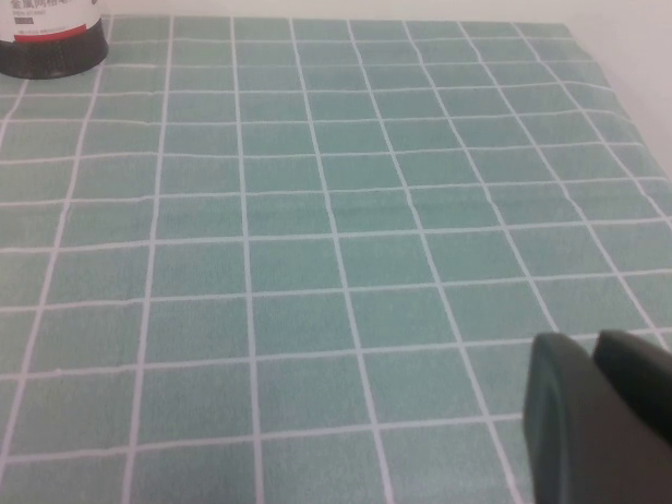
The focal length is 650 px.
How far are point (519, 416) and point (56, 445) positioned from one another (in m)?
0.191

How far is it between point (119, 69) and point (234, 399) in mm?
303

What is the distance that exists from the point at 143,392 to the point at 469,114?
0.309m

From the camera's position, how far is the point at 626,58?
0.621 metres

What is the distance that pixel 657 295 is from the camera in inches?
13.74

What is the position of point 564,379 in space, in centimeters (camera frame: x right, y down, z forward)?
(3.3, 1.8, 9.6)

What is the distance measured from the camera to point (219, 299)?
0.320 meters

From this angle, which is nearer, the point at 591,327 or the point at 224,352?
the point at 224,352

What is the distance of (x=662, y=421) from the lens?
8.2 cm

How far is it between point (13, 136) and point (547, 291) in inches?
12.90

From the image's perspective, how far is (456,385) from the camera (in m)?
0.295

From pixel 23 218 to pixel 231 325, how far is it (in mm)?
136

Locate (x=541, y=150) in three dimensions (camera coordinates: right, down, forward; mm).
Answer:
(138, -69, 446)

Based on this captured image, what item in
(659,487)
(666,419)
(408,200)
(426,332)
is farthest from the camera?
(408,200)

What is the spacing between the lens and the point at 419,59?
530 millimetres

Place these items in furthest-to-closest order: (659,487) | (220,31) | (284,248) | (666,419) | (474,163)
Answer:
(220,31), (474,163), (284,248), (666,419), (659,487)

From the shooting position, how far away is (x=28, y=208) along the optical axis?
359 millimetres

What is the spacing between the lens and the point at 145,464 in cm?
25.4

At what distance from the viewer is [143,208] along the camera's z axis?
0.366 meters

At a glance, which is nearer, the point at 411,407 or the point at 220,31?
the point at 411,407

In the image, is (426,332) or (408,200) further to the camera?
(408,200)

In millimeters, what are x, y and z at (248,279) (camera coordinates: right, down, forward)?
(-45, 14, 332)

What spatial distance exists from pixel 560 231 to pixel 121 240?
245 mm
